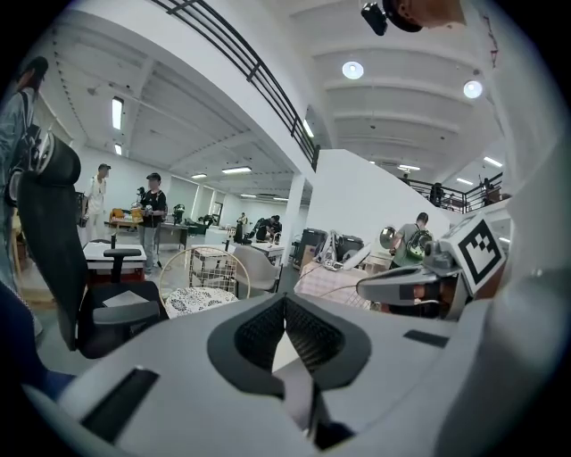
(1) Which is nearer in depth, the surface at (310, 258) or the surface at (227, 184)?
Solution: The surface at (310, 258).
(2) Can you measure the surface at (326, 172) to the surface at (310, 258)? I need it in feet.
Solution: 8.8 feet.
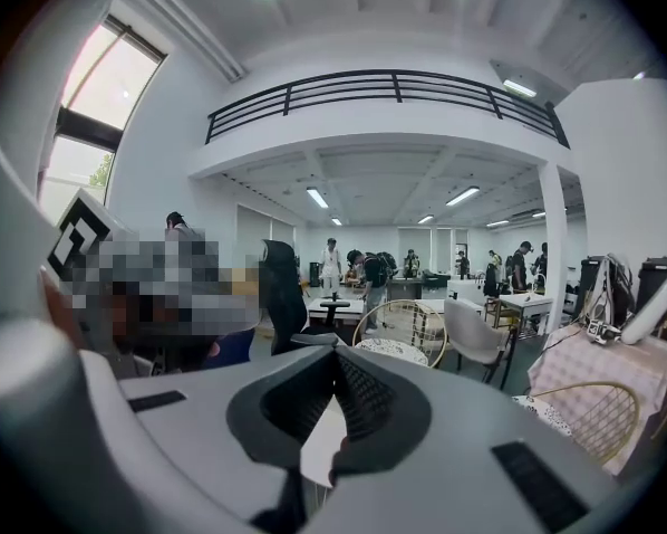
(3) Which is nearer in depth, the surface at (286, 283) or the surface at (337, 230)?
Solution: The surface at (286, 283).
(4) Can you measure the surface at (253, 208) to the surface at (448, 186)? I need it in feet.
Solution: 15.2 feet.
